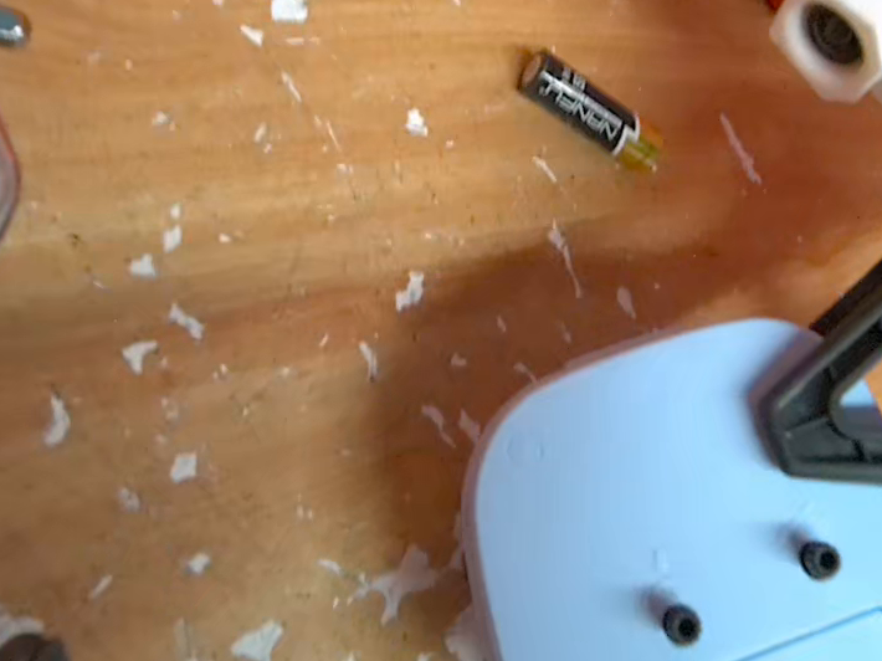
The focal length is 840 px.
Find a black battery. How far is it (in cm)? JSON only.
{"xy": [589, 108], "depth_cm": 25.1}
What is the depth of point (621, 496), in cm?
16.3
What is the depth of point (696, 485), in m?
0.165
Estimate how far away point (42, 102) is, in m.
0.170
